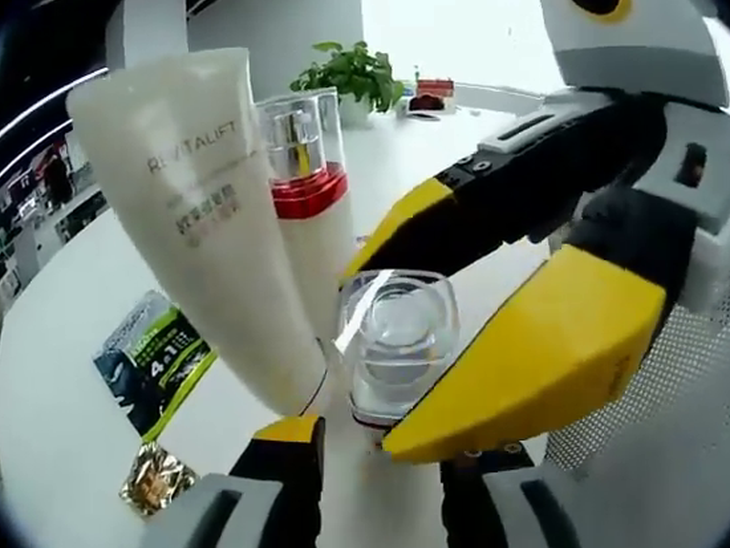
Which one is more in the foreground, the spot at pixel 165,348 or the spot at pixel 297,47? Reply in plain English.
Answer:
It's the spot at pixel 165,348.
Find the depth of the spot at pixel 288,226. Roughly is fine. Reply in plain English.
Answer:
The depth is 4 in.
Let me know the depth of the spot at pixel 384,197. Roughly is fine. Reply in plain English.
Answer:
The depth is 15 in.
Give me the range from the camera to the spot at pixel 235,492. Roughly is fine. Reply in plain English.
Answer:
Roughly 2 in from the viewpoint.
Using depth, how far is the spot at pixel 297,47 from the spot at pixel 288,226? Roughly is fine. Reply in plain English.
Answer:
Approximately 114 in.
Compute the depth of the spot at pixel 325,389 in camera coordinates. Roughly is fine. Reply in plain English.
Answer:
It's about 6 in away.
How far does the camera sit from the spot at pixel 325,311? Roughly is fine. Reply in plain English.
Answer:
5 in or so.
